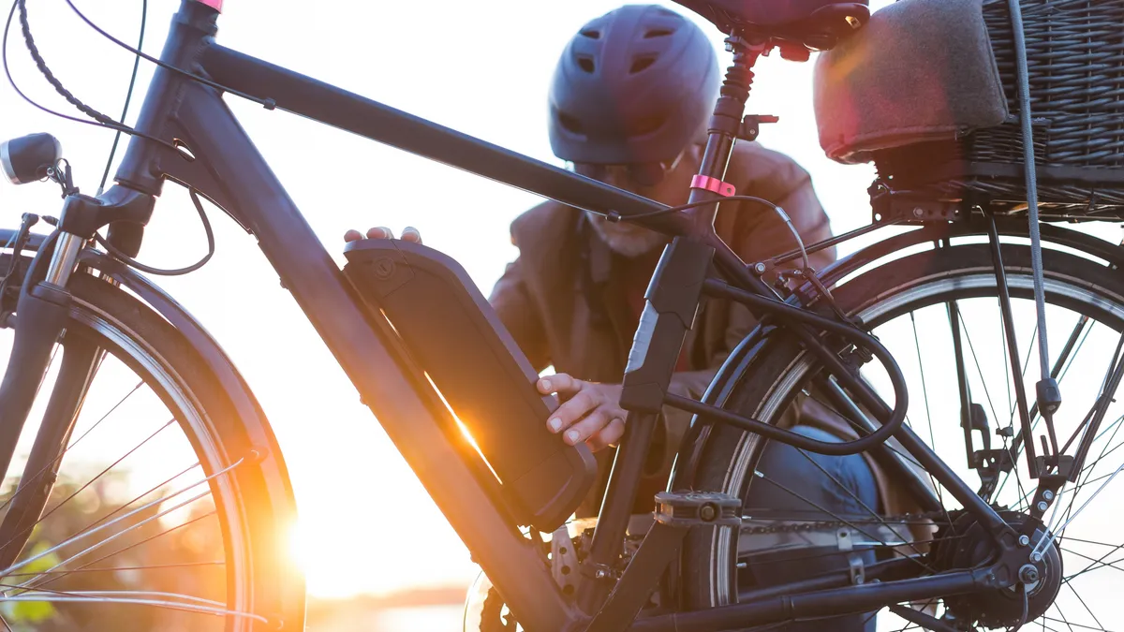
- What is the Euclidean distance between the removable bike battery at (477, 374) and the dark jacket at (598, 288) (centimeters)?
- About 46.6 centimeters
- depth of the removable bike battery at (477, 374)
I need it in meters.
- About 1.428 meters
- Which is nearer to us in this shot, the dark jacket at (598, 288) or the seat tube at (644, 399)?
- The seat tube
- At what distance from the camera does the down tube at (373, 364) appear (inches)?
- About 56.1 inches
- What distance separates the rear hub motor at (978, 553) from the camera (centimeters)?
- About 145.3 centimeters
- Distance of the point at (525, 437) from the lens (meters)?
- About 1.431 meters
